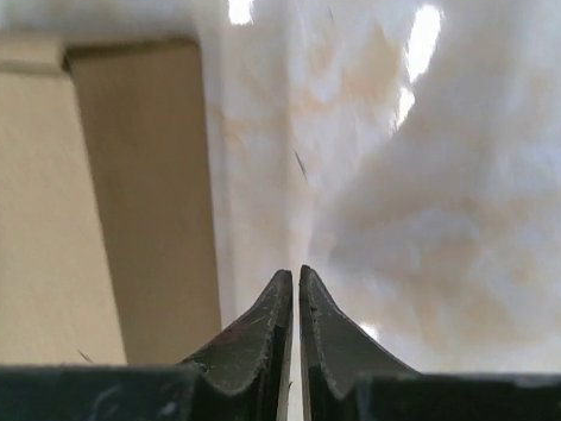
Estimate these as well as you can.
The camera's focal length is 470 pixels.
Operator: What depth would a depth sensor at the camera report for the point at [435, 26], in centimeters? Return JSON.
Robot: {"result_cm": 11.8}
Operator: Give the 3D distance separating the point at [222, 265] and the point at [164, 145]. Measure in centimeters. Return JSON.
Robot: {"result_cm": 6.0}
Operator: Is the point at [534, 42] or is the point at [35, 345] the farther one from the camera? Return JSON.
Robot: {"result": "point at [35, 345]"}
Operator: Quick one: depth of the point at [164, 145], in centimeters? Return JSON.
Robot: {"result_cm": 14.0}
